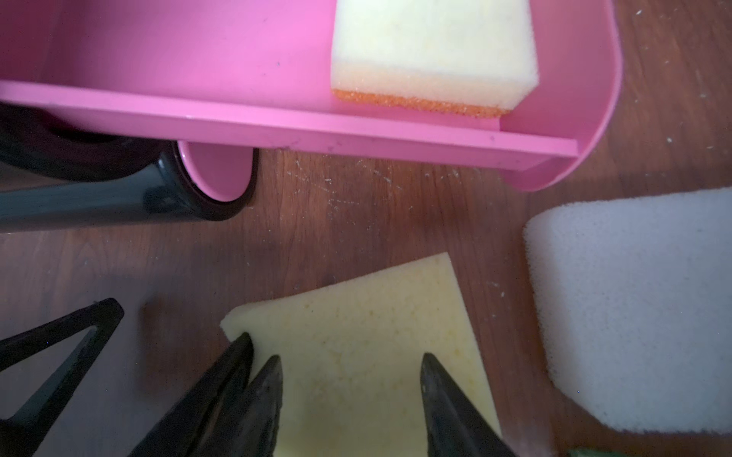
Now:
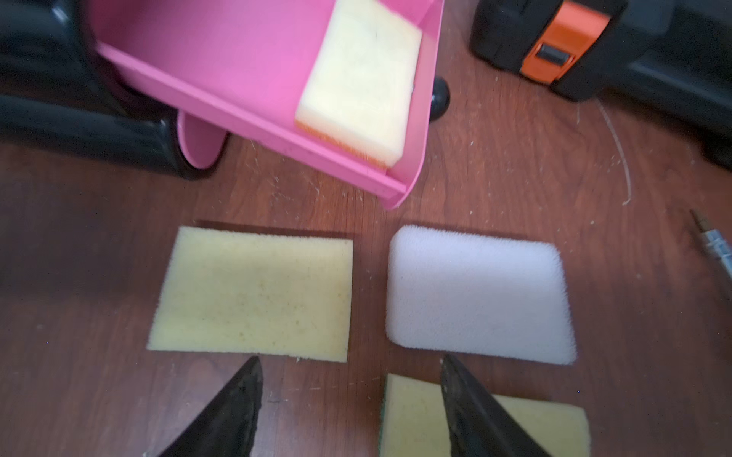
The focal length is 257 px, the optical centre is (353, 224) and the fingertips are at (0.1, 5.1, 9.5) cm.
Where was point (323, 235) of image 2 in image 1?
[404, 257]
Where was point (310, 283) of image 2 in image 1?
[403, 343]
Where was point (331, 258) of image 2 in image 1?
[421, 293]
